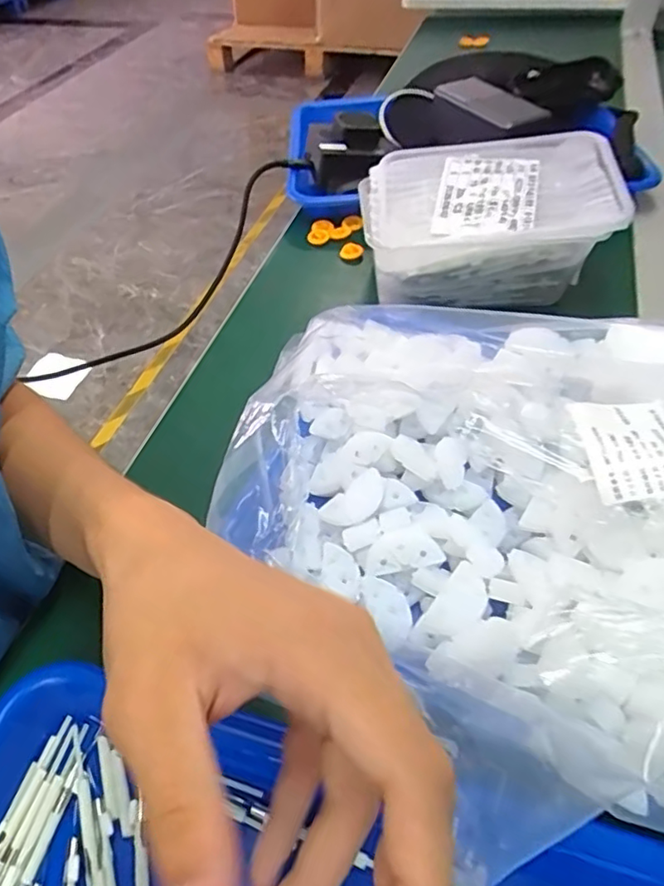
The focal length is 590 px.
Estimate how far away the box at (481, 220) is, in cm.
46.5
